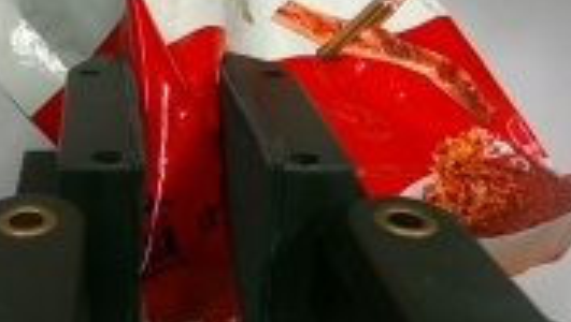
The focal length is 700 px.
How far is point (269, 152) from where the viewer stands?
87 mm

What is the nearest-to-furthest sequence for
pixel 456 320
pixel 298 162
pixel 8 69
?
pixel 456 320
pixel 298 162
pixel 8 69

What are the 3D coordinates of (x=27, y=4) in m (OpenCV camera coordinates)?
(-0.052, -0.032, 0.136)

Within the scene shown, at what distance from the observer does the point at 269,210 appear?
0.085m

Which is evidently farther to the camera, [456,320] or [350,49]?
[350,49]

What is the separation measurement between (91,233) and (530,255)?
0.108m

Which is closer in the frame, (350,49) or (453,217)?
(453,217)

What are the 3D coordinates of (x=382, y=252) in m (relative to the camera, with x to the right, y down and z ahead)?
(0.009, 0.009, 0.075)

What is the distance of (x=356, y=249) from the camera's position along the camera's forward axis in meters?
0.076

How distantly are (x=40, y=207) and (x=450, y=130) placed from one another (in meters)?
0.097

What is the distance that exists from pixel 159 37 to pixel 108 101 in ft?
0.096

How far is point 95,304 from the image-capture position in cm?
8.2

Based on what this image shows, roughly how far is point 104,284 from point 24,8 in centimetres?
7.9

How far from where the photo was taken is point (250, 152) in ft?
0.307

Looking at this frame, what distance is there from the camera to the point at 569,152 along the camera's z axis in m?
0.260

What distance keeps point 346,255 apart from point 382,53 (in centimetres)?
9.2

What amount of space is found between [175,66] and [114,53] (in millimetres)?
16

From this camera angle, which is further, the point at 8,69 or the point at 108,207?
the point at 8,69

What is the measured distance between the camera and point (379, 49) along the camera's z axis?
0.535 feet

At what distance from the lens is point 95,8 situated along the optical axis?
0.431ft

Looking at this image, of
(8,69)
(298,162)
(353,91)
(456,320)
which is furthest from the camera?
(353,91)

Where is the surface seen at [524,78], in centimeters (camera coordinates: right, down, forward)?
(8.3, -3.0, 27.4)

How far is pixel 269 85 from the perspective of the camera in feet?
0.354
